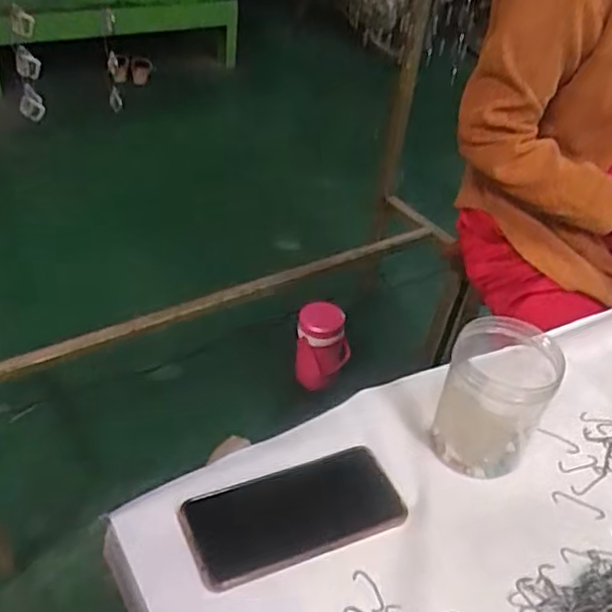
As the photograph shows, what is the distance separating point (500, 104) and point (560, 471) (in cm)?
48.8

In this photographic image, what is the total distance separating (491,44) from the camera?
0.884m

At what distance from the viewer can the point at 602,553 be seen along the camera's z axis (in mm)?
546

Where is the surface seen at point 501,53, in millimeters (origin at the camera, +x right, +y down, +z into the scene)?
(235, -303, 846)

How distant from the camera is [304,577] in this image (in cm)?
50.7

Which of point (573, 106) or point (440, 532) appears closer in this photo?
point (440, 532)

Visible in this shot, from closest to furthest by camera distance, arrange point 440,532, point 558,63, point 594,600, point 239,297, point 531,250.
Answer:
point 594,600 < point 440,532 < point 558,63 < point 531,250 < point 239,297

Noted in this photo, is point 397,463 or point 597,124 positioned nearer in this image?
point 397,463

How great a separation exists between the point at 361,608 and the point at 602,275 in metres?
0.708

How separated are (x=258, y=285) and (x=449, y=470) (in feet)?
3.184

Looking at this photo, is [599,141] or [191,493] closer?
[191,493]

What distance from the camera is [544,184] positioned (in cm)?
92.3

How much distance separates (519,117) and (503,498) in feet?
1.725

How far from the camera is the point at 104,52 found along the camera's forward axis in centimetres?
237.4

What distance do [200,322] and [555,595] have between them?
1.304 meters

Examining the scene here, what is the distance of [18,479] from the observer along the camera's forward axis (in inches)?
57.50

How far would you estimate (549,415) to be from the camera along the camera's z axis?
2.159ft

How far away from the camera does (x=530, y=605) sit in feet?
1.653

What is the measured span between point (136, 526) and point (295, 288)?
3.625 feet

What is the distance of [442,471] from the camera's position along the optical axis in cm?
60.1

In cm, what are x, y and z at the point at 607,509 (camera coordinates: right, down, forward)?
(25.9, 17.5, 58.3)

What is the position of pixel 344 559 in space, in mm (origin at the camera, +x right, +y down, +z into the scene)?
(29, 194, 520)

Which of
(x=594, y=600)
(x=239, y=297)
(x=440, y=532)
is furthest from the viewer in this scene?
(x=239, y=297)
